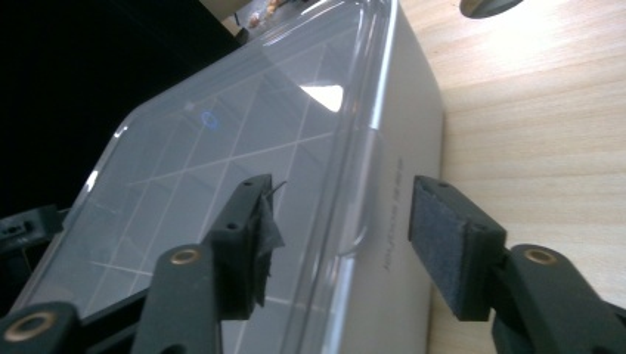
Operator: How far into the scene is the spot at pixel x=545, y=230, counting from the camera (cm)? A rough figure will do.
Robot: 14
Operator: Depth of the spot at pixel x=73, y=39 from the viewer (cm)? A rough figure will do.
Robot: 61
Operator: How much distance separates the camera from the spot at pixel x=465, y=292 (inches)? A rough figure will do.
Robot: 3
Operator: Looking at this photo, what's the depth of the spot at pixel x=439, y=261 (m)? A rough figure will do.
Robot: 0.08
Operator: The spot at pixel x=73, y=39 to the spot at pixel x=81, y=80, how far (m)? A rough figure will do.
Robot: 0.08
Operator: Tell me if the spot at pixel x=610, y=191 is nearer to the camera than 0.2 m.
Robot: yes
